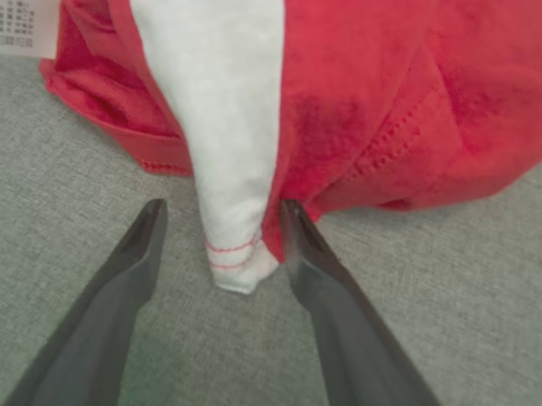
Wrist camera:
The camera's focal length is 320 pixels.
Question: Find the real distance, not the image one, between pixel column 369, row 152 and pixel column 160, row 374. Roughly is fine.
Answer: Approximately 8 centimeters.

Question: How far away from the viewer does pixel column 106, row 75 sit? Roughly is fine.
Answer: Approximately 10 centimeters.

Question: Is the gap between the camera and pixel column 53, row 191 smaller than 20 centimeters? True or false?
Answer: True.

